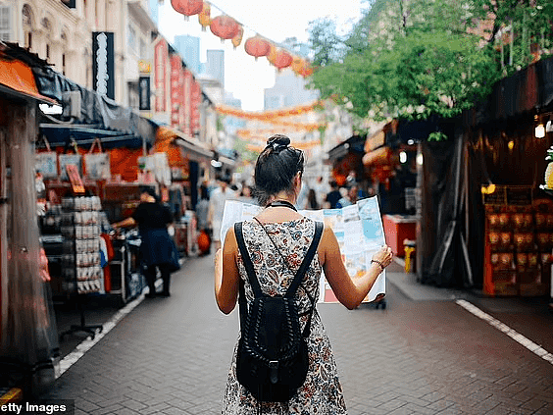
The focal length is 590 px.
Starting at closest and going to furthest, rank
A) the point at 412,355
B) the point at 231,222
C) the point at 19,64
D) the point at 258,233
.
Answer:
1. the point at 258,233
2. the point at 231,222
3. the point at 19,64
4. the point at 412,355

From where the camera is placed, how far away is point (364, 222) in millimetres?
3239

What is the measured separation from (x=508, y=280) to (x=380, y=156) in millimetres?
5235

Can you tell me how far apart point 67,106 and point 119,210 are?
22.9ft

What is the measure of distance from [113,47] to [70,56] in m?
1.71

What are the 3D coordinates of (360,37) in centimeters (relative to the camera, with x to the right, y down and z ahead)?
(162, -328, 1139)

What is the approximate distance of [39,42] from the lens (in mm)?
9549

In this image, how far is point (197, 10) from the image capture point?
35.9ft

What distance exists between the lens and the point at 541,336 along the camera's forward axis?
25.1 feet

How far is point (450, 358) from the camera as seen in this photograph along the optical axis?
6737 mm

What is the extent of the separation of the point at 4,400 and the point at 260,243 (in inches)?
151

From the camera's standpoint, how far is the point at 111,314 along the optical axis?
927 cm

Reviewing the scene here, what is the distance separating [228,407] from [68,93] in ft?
14.6

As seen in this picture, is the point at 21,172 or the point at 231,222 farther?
the point at 21,172

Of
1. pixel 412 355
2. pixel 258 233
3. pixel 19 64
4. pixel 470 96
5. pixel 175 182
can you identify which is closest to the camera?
pixel 258 233

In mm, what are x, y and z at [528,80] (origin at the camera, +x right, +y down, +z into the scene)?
(3073, -1540, 7141)

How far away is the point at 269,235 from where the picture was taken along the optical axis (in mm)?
2614

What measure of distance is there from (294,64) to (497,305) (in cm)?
732

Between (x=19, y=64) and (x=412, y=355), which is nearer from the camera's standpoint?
(x=19, y=64)

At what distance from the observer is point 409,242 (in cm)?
1290

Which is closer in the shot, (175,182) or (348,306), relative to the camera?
(348,306)

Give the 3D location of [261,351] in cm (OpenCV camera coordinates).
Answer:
(-7, 62, 254)

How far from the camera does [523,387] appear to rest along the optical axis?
227 inches
